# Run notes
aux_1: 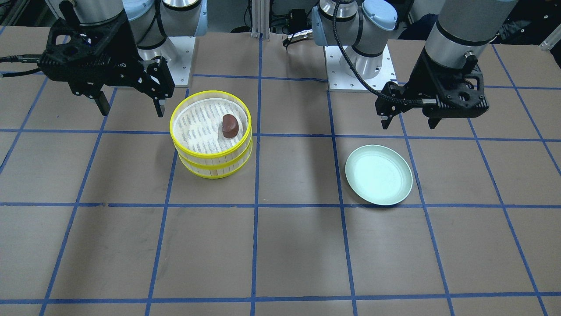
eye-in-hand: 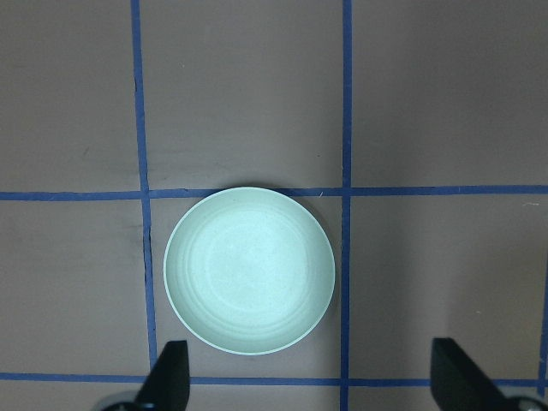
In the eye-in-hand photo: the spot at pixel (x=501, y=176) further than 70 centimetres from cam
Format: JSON {"estimate": false}
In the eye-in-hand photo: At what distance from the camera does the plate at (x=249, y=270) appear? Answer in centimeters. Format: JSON {"estimate_cm": 48.3}
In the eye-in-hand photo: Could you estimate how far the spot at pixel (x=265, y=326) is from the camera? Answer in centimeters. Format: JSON {"estimate_cm": 48.6}
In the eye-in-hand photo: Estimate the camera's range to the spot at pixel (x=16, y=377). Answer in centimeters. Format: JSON {"estimate_cm": 51.9}
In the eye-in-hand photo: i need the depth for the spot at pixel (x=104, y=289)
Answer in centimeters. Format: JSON {"estimate_cm": 49.8}
